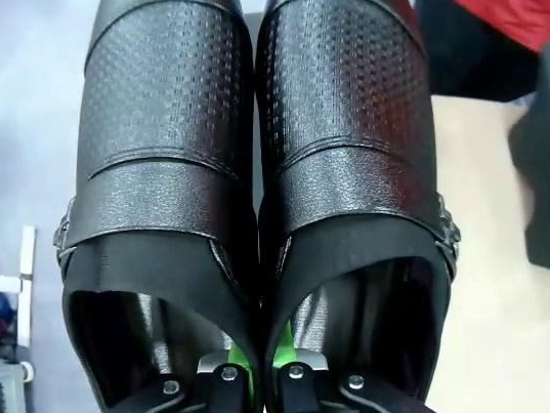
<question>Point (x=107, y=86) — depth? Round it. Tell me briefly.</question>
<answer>The depth of point (x=107, y=86) is 13 cm.</answer>
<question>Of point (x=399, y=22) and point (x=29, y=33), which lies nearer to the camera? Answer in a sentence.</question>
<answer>From the camera's viewpoint, the closer of point (x=399, y=22) and point (x=29, y=33) is point (x=399, y=22).</answer>
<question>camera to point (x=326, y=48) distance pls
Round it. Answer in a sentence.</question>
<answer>As far as I can tell, point (x=326, y=48) is 13 cm from the camera.</answer>
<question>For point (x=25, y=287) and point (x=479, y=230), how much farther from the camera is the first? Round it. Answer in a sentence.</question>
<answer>The depth gap between point (x=479, y=230) and the farther point (x=25, y=287) is 91 cm.</answer>
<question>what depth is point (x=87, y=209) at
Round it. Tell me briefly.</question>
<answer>The distance between the lens and point (x=87, y=209) is 11 cm.</answer>
